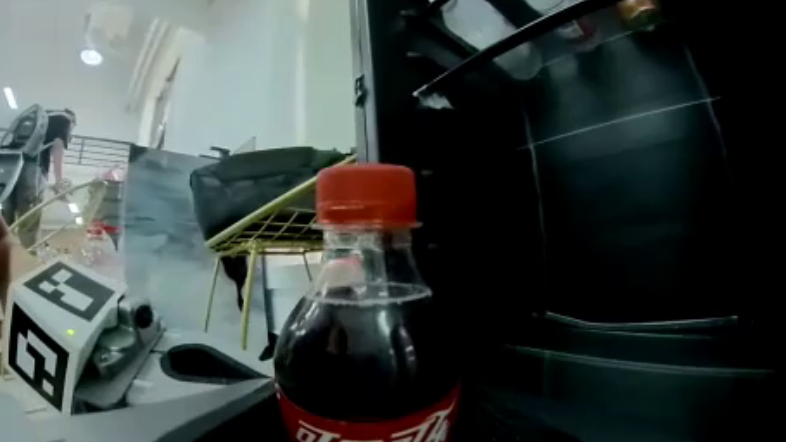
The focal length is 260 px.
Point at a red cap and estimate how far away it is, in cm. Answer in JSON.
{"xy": [361, 195], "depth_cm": 6.9}
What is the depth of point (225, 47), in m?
1.495
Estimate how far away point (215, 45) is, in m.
1.631
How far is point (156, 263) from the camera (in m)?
0.699
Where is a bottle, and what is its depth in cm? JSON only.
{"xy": [365, 354], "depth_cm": 6.2}
